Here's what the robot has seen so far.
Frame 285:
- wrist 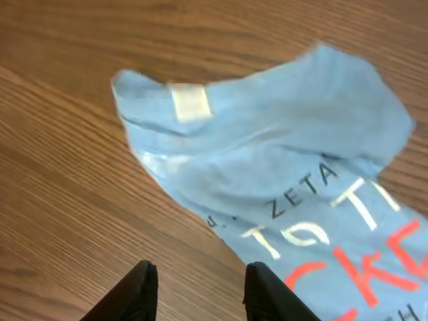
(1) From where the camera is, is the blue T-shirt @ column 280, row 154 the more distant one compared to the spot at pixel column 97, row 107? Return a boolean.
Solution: False
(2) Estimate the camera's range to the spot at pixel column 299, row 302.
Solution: It's about 67 mm away.
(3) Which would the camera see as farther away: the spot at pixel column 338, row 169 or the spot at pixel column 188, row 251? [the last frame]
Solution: Probably the spot at pixel column 188, row 251.
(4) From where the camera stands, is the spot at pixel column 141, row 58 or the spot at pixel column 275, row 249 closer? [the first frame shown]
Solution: The spot at pixel column 275, row 249, it seems.
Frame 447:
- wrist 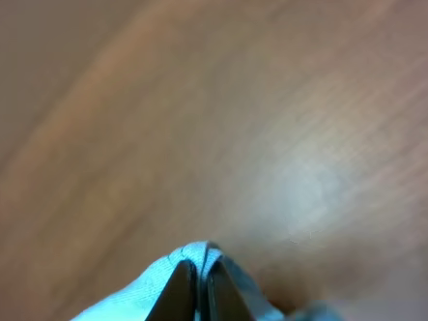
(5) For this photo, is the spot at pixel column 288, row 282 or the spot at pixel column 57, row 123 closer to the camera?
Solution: The spot at pixel column 288, row 282 is in front.
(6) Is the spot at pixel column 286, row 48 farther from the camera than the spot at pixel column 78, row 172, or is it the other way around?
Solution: The spot at pixel column 78, row 172, it's more distant.
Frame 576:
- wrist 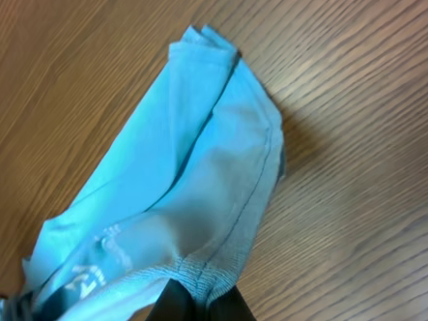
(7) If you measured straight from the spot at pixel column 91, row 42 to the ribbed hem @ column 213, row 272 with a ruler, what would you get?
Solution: About 380 mm.
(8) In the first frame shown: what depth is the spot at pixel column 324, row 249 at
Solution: About 227 mm from the camera.
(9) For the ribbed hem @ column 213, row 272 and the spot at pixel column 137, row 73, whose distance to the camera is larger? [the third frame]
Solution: My answer is the spot at pixel column 137, row 73.
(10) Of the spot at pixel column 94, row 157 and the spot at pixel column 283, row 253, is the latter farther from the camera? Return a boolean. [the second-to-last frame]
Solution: False
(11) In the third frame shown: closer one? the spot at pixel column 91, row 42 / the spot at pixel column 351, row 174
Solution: The spot at pixel column 351, row 174 sits closer.
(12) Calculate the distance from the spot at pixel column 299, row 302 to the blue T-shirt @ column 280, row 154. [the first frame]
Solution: Straight line: 170 mm.
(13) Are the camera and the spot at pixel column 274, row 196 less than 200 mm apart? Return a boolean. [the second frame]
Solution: False
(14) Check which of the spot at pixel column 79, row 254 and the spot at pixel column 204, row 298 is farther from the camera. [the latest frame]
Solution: Probably the spot at pixel column 79, row 254.
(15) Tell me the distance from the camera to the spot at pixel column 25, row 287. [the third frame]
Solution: Looks like 463 mm.
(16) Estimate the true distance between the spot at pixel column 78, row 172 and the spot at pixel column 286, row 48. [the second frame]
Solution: Straight line: 327 mm.
